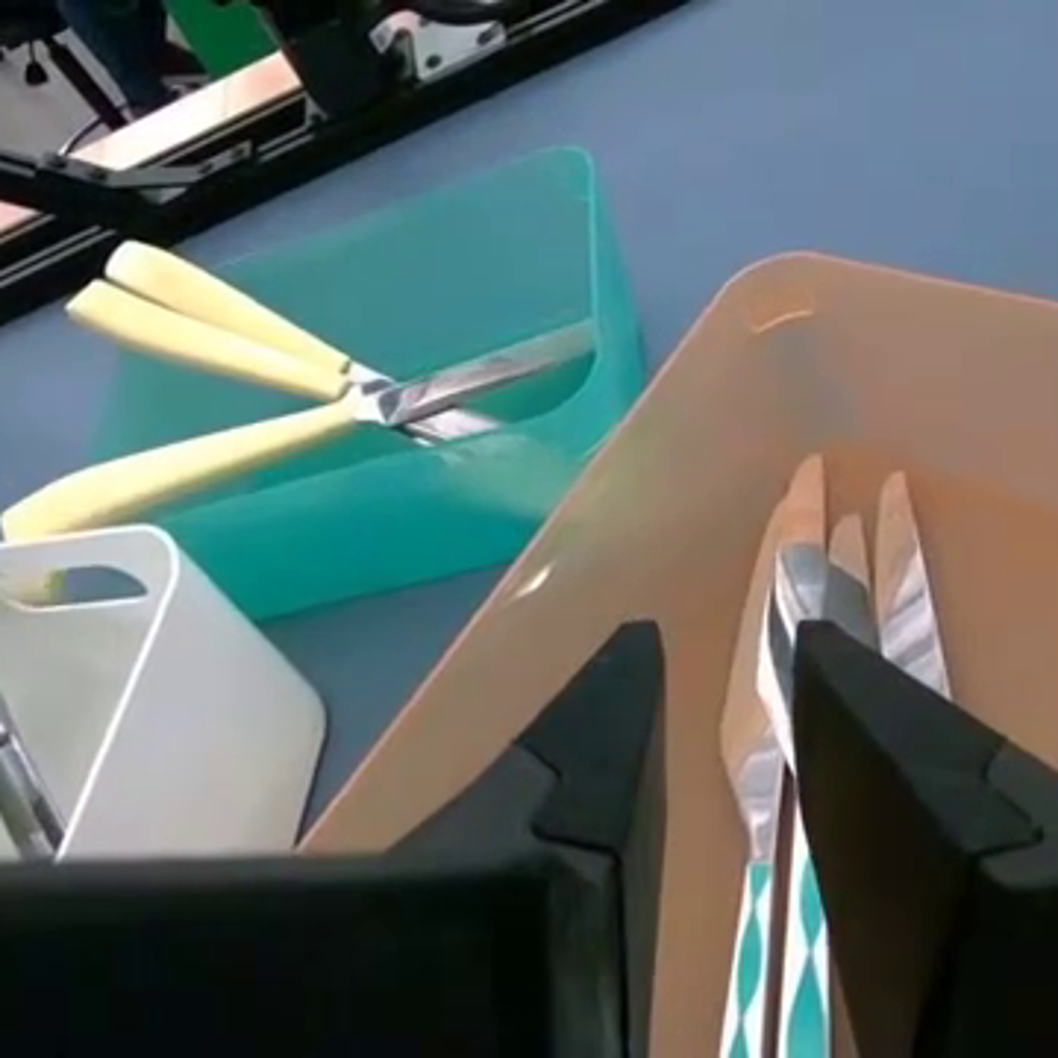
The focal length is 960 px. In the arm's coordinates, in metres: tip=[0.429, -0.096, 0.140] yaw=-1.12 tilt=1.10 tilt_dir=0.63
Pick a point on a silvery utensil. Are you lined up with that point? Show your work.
Silvery utensil: at (765, 733)
Going straight down, the gripper lands at: (880, 993)
Error right in the image ≈ -0.018 m
Error up in the image ≈ 0.060 m
Image right, in the arm's axes = (cos(yaw), sin(yaw)) = (cos(-1.12), sin(-1.12)) = (0.436, -0.900)
Image up, in the arm's axes = (-sin(yaw), cos(yaw)) = (0.900, 0.436)
Move = error right × image right + error up × image up = -0.018 × (0.436, -0.900) + 0.060 × (0.900, 0.436) = (0.046, 0.042) m
New position = tip + move = (0.429, -0.096) + (0.046, 0.042) = (0.475, -0.054) m
Length of the move = √(0.046² + 0.042²) = 0.062 m
Lined up (within 0.02 m)? 0.062 ≥ 0.02, so no
